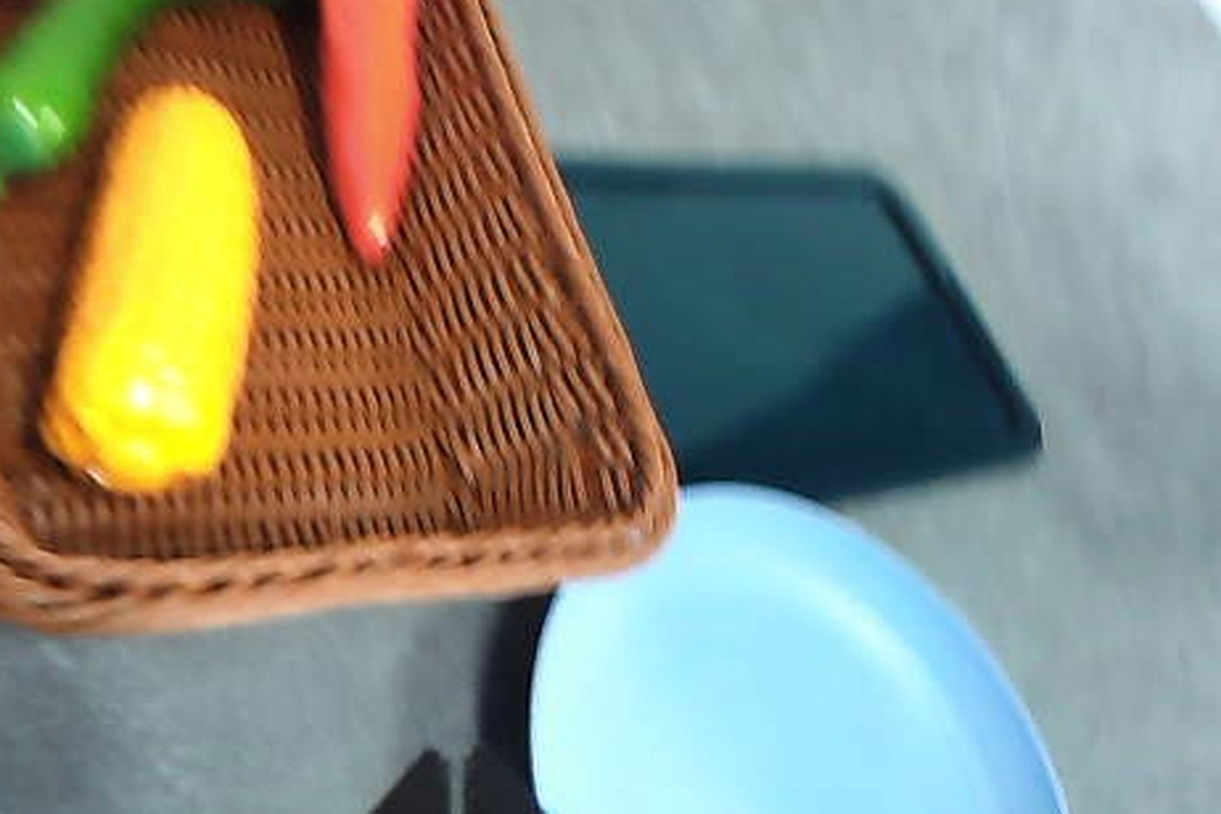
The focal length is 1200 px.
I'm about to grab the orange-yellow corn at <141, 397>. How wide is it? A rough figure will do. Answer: 4 cm.
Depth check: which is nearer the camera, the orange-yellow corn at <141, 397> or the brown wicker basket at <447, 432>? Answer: The orange-yellow corn.
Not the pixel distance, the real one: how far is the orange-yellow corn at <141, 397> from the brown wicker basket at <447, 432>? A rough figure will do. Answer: 12 cm.
